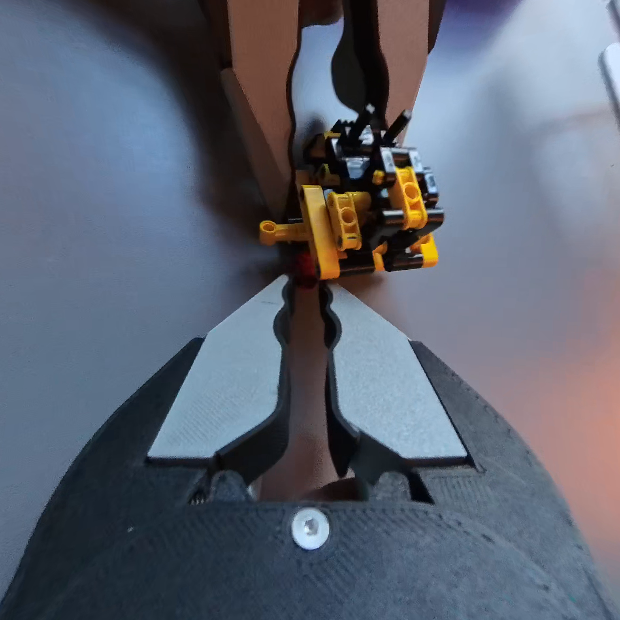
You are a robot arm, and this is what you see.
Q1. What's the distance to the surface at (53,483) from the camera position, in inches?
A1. 4.4 in

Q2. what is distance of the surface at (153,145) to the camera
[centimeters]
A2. 14.9 cm

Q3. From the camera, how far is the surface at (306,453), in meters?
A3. 0.139 m

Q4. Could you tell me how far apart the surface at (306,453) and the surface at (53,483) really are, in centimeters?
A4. 9.2 cm

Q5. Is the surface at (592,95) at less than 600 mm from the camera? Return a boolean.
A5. true

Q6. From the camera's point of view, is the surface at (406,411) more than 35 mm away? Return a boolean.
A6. true

